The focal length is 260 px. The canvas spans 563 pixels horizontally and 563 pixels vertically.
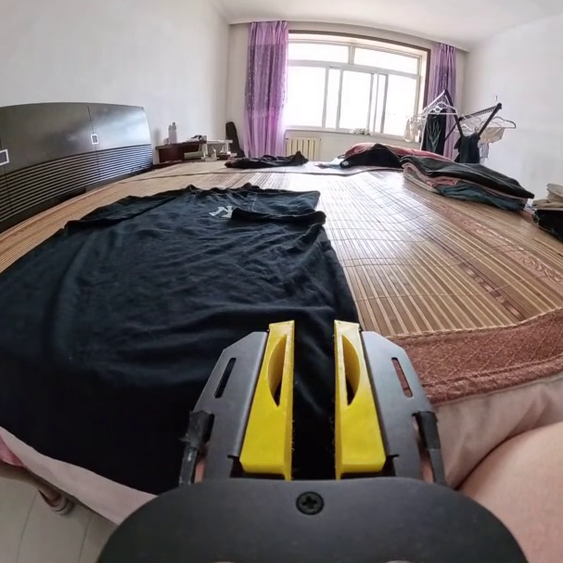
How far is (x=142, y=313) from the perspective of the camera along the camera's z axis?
0.47 metres

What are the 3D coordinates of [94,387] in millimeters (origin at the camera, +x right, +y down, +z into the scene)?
(-283, 150, 319)

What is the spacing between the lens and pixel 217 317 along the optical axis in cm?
45.1

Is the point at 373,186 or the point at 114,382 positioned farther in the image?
the point at 373,186

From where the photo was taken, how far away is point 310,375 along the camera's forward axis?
1.125 feet

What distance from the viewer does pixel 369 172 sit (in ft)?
6.82

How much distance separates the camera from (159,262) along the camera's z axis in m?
0.66

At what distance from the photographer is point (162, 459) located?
26.6 cm

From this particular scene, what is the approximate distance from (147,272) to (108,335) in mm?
235

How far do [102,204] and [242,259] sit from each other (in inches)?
49.62

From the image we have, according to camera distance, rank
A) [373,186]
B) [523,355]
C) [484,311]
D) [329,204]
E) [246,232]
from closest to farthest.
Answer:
[523,355] < [484,311] < [246,232] < [329,204] < [373,186]

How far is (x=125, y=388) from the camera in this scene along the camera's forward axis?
1.055ft

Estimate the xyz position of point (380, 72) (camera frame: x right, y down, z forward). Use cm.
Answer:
(218.7, -506.3, 483.9)

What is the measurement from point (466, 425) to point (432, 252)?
570mm

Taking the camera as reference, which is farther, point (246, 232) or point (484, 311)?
point (246, 232)

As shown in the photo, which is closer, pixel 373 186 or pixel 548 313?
pixel 548 313

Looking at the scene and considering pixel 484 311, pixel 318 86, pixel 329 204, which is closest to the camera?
pixel 484 311

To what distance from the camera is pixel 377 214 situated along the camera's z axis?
1036 mm

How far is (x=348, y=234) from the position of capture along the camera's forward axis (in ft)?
2.69

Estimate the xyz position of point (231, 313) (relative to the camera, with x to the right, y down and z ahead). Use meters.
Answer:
(-0.089, 0.056, 0.454)

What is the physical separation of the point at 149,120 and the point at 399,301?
4303 mm

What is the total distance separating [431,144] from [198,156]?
3972mm

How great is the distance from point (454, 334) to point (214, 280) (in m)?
0.49
